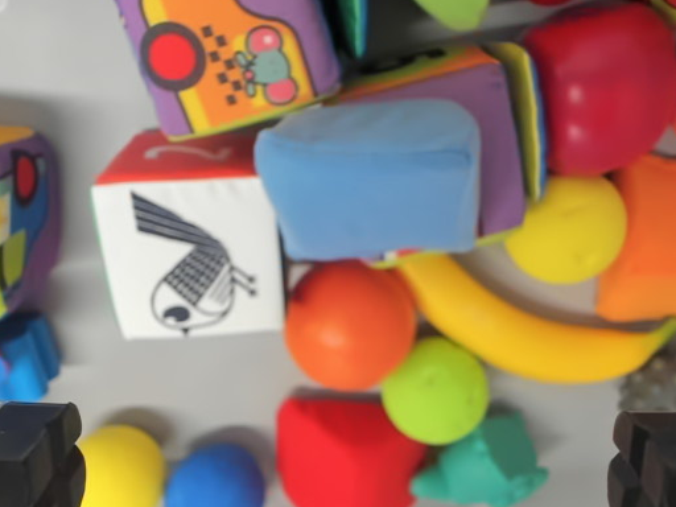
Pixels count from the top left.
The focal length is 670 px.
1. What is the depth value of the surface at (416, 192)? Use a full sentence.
From the viewpoint of this photo, the surface at (416, 192) is 8.8 inches away.
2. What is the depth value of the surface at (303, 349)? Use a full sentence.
From the viewpoint of this photo, the surface at (303, 349) is 13.6 inches away.
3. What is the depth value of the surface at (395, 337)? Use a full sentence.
From the viewpoint of this photo, the surface at (395, 337) is 13.5 inches away.
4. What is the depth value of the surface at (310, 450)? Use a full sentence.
From the viewpoint of this photo, the surface at (310, 450) is 15.8 inches away.
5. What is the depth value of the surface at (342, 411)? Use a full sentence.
From the viewpoint of this photo, the surface at (342, 411) is 16.2 inches away.
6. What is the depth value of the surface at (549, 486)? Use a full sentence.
From the viewpoint of this photo, the surface at (549, 486) is 17.8 inches away.
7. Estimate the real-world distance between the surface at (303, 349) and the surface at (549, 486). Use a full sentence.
Taking depth into account, the surface at (303, 349) and the surface at (549, 486) are 8.7 inches apart.
